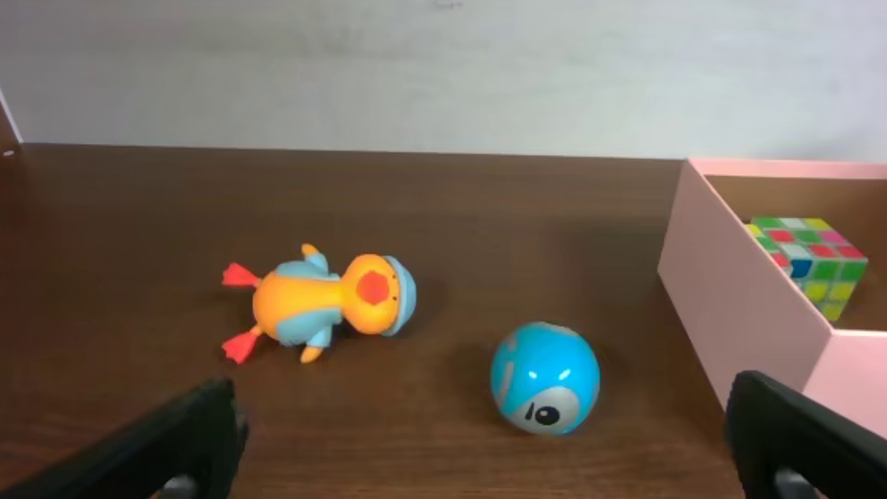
Please report the left/right offset of the multicoloured cube from the gripper. Roughly is fine. Spell it out.
Right by twenty-two centimetres.
Say whether the arm needs to shift left or right to align with the orange-and-blue toy.
Left.
How far in the gripper's pointing direction does the multicoloured cube lie beyond the fingertips? Roughly is fine. Spell it out.
Twenty-four centimetres.
